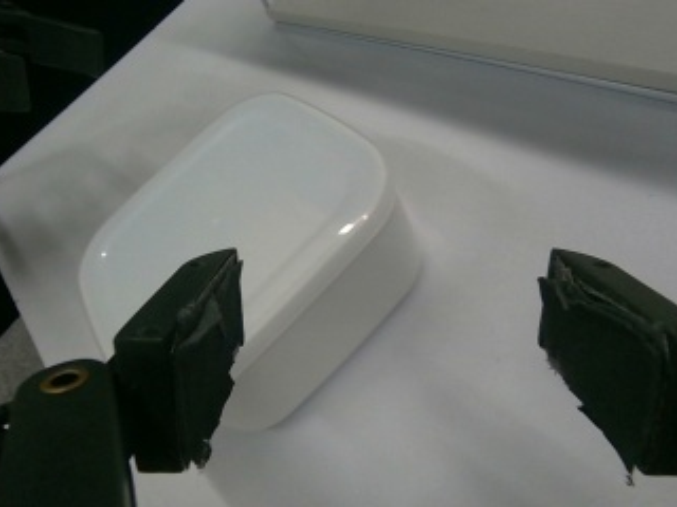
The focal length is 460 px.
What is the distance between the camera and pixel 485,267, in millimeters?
From where the picture was taken, pixel 485,267 is about 195mm away.
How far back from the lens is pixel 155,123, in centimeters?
From the lens, pixel 155,123 is about 37.2cm away.
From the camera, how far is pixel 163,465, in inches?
Pixel 163,465 appears at a camera distance of 2.7in.
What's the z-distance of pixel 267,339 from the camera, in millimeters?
Pixel 267,339 has a depth from the camera of 149mm.
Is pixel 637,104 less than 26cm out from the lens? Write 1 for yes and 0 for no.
1
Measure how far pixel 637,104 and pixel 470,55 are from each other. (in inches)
The Euclidean distance from pixel 637,104 to pixel 470,55 measures 3.7in.
